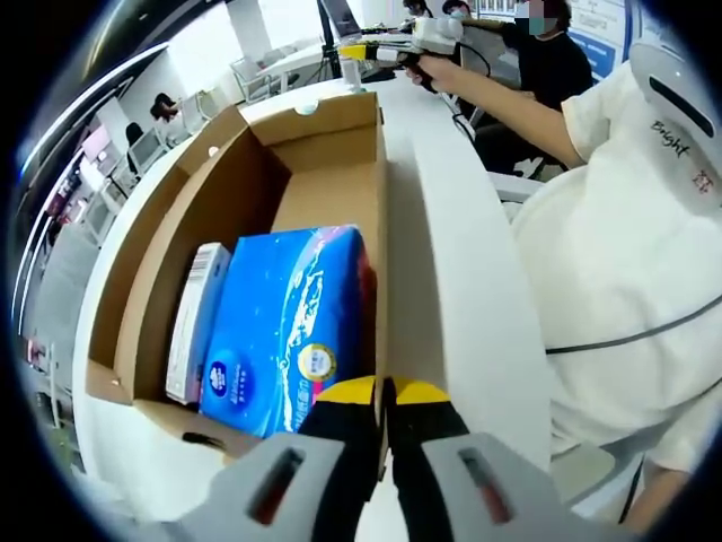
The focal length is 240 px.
How far is the surface at (x=429, y=155) from me, looking through this camera?
27.4cm

Where along the depth axis is the surface at (x=441, y=344), counting from the camera?
16.4cm

Now find how far the surface at (x=448, y=217) is from the surface at (x=301, y=324).
16.8cm

Could you estimate how far the surface at (x=525, y=102) is from the camera?
25.0cm

